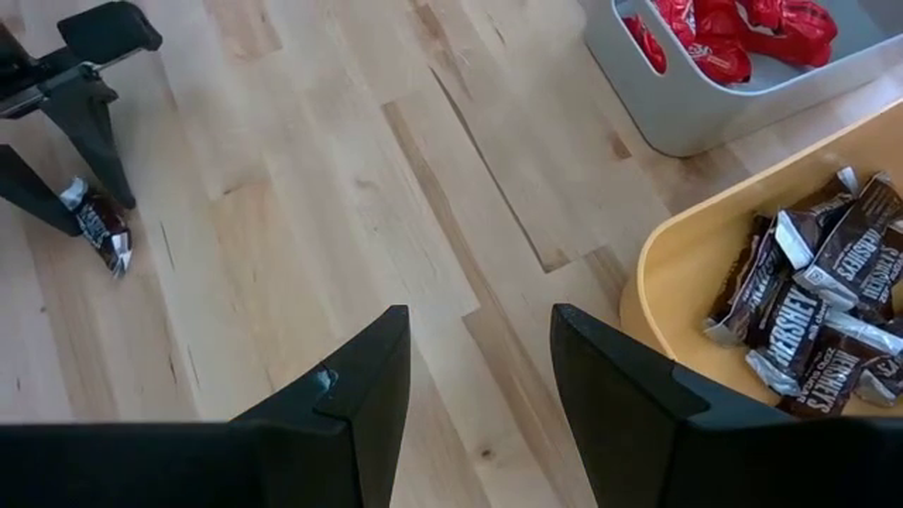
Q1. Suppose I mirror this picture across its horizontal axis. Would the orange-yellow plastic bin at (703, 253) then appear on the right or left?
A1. Right.

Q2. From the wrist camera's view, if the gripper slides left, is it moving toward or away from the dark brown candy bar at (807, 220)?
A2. Away from.

